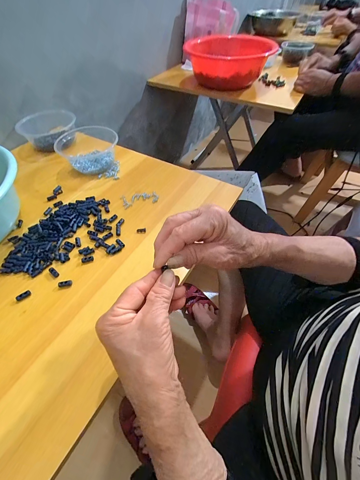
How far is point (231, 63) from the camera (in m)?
0.770
